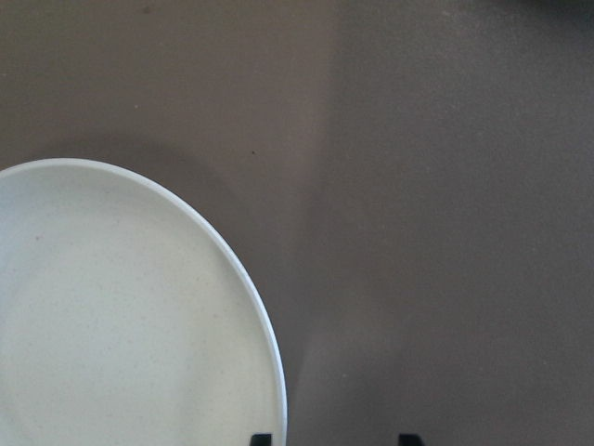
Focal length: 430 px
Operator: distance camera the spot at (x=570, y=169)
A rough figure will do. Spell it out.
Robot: Six inches
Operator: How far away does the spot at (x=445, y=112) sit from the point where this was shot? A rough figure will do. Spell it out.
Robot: Seven inches
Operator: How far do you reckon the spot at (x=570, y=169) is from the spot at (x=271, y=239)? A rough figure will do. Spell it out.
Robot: Five inches
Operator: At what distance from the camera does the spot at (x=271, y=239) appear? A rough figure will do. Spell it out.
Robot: Seven inches
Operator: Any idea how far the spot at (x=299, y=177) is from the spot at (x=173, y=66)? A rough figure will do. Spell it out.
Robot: Three inches
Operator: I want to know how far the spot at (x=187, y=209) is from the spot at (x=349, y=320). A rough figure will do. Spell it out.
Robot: Three inches
